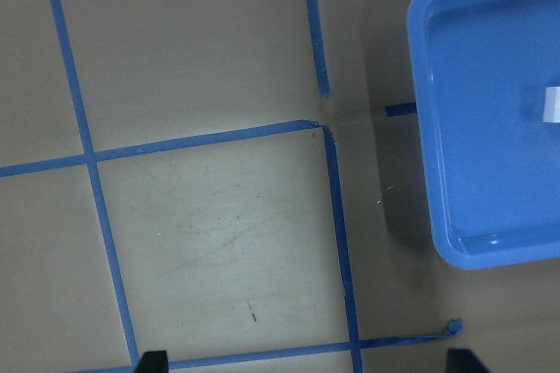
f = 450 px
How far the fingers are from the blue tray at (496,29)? 0.377 metres
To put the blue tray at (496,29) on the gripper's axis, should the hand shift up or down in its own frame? up
